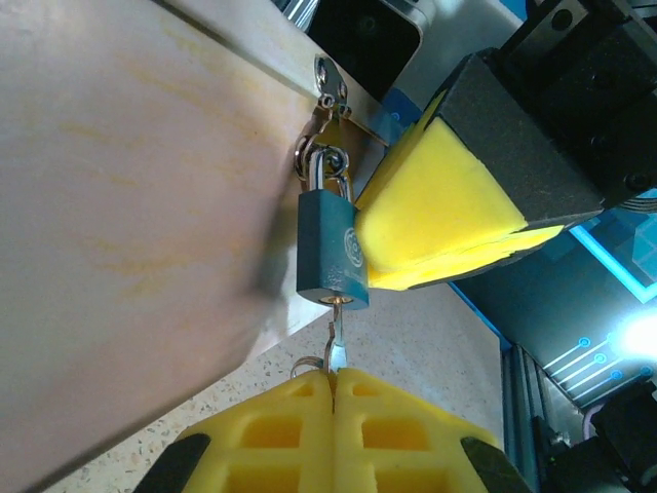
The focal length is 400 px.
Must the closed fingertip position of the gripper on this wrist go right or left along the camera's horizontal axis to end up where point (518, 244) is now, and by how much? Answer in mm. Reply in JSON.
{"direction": "right", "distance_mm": 57}

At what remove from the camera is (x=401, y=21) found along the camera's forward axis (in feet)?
0.488

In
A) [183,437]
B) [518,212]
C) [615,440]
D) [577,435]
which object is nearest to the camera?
[183,437]

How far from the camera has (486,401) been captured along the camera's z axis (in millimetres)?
473

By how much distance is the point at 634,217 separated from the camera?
618 millimetres

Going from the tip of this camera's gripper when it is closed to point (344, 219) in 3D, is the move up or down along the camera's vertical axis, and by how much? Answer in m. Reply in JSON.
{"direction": "up", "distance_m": 0.041}

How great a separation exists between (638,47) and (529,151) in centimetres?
4.0

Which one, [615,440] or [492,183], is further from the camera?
[615,440]

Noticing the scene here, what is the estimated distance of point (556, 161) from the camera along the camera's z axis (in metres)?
0.112

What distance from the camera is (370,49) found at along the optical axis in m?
0.160

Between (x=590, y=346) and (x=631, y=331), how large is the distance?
0.066 m

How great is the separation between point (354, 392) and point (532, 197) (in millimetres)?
66

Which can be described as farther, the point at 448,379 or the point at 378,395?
the point at 448,379

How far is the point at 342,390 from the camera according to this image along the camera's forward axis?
0.079 meters

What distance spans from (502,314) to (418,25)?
2.245 feet

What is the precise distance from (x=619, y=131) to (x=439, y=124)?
0.060 m

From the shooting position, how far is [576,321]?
685 millimetres

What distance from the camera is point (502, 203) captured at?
97 mm

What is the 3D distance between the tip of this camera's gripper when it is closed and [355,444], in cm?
3.1

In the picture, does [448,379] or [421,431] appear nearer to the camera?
[421,431]

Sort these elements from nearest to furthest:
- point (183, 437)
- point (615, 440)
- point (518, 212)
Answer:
point (183, 437), point (518, 212), point (615, 440)

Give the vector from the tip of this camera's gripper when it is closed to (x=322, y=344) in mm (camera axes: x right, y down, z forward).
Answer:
(-6, 48, 243)

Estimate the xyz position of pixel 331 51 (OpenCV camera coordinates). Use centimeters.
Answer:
(0.1, -8.1, 16.6)

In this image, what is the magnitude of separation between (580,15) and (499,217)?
0.073 meters

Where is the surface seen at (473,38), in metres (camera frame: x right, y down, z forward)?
(0.056, -0.079, 0.151)

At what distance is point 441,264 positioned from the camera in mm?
113

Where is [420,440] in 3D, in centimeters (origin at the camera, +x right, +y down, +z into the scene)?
(1.6, 3.3, 6.8)
